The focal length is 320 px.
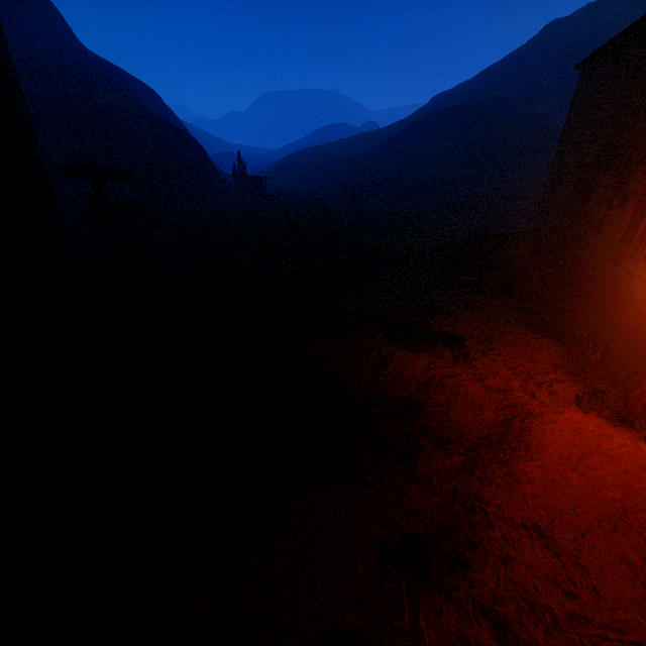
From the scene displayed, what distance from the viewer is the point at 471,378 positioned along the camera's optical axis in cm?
602

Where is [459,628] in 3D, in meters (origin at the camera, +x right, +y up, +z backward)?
(1.16, -2.60, -2.75)

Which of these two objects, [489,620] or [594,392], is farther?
[594,392]

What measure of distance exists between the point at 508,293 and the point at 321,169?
4721cm

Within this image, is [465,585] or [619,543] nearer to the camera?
[465,585]

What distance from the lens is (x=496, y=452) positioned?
4.46 metres

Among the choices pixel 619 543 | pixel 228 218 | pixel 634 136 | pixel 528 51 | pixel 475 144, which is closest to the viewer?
pixel 619 543

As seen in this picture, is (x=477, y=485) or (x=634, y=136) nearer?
(x=477, y=485)

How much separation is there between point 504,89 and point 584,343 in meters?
49.7

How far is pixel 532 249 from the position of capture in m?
9.68

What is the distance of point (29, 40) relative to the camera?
31.6 meters

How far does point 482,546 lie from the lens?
131 inches

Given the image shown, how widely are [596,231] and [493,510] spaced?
9.45 m

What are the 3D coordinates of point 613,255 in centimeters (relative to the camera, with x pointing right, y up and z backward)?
(744, 172, -828)

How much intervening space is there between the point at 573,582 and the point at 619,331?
6.95 metres

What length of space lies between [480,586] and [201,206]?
84.4 feet

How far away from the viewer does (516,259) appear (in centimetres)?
959

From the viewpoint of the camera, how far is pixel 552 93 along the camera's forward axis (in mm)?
37094

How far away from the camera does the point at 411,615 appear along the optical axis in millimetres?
2820

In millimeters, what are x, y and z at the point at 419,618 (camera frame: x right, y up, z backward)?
(833, -2551, -2791)

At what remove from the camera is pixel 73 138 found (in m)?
24.2

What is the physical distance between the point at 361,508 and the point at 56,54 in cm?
4810

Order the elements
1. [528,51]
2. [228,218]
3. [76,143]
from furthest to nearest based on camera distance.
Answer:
[528,51]
[76,143]
[228,218]
